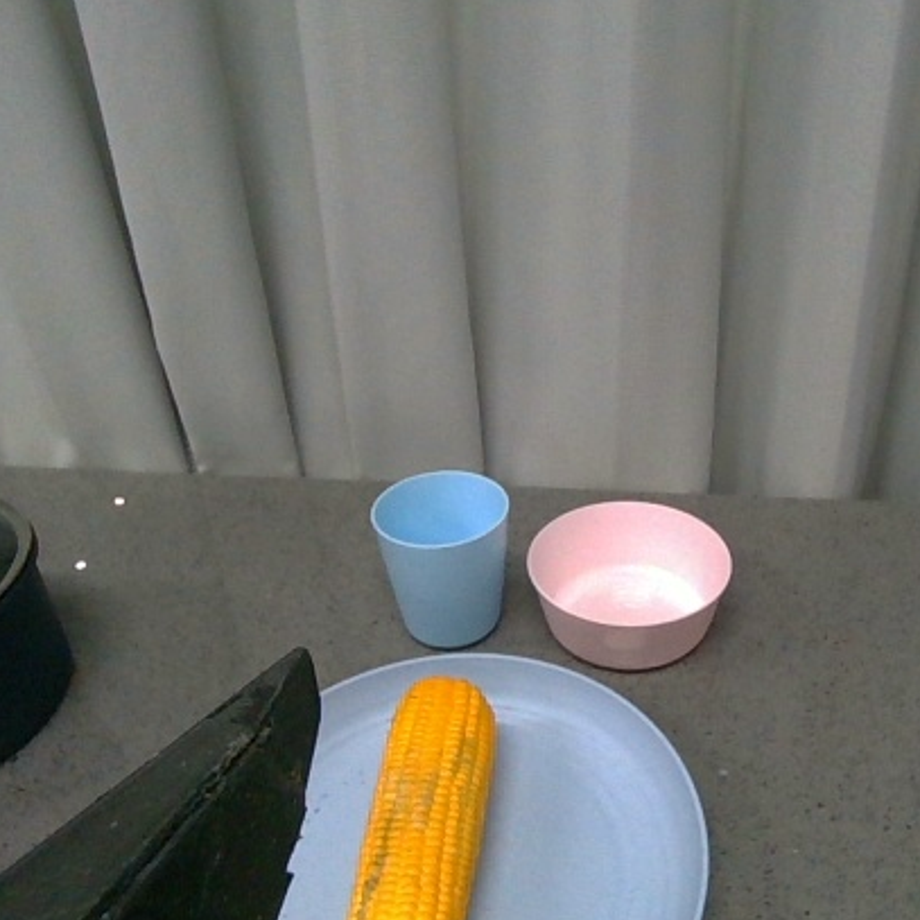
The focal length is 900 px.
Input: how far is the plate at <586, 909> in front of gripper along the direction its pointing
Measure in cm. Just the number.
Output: 16.1
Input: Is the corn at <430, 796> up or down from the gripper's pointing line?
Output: down
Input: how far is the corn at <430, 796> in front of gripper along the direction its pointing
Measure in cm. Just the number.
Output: 18.4
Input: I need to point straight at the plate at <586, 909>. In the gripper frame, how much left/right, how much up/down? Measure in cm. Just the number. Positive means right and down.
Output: (-1.2, 28.4)
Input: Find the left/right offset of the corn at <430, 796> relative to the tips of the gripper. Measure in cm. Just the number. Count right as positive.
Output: -7.9
